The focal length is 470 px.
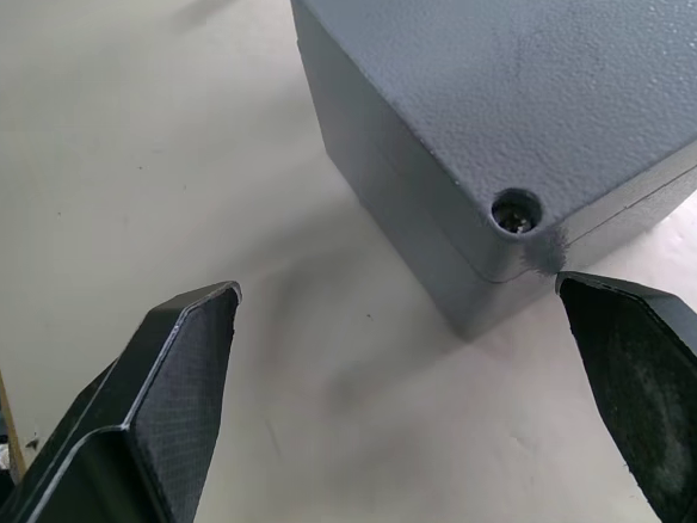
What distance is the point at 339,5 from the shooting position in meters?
0.09

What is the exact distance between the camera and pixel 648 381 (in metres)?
0.07

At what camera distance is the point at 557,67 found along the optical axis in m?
0.08

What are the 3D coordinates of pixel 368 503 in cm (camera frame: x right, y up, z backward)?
(0.4, -5.4, -10.3)

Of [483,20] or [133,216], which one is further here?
[133,216]

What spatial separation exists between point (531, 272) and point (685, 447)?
0.04 m

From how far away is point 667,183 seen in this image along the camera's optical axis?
8.5 cm

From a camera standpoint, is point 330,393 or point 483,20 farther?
point 330,393

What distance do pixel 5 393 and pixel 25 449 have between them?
0.02m

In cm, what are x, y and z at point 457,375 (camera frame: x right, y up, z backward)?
(2.6, -2.7, -11.2)

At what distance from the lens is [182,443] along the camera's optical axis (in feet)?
0.23

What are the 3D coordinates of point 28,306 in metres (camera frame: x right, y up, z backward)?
(-0.091, -0.013, -0.134)

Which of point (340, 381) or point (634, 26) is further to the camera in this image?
point (340, 381)

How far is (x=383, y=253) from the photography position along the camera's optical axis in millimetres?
129

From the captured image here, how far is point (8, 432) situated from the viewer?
12.0 cm

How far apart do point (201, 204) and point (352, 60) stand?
2.94 inches

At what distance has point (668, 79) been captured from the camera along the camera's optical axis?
0.07m

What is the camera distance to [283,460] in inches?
4.23

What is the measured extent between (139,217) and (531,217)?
11.4 cm
